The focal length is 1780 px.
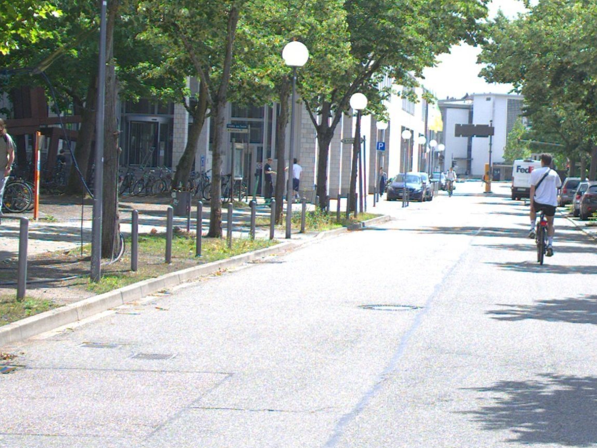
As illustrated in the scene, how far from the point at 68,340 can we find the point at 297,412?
466 centimetres

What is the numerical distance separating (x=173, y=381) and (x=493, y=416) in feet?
8.93

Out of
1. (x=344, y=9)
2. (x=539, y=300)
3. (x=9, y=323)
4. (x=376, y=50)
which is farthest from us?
(x=376, y=50)

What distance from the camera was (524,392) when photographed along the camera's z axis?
13.2 meters

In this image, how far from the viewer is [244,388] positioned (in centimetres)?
1305

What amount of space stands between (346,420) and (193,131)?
64069 millimetres

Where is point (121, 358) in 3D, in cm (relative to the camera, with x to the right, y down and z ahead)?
(-146, 110, 1478)

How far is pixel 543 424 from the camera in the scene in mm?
11471

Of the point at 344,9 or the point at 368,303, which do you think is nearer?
the point at 368,303

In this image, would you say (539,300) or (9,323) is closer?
(9,323)

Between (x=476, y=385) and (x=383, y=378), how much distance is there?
79cm

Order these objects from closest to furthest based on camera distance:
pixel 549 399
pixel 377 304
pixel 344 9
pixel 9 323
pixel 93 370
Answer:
1. pixel 549 399
2. pixel 93 370
3. pixel 9 323
4. pixel 377 304
5. pixel 344 9

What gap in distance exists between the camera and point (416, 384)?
1352 cm

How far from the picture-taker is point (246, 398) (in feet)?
41.1

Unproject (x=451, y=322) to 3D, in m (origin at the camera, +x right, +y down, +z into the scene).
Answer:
(1.61, 1.03, 18.84)

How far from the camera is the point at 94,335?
649 inches

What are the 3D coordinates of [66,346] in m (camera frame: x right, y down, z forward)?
(-2.00, 1.05, 15.49)

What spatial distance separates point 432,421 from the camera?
38.3 feet

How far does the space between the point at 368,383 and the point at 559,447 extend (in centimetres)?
328

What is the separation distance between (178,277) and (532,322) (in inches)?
208

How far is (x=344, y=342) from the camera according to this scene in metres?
16.5

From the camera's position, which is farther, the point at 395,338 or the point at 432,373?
the point at 395,338

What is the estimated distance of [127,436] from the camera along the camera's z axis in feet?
34.9
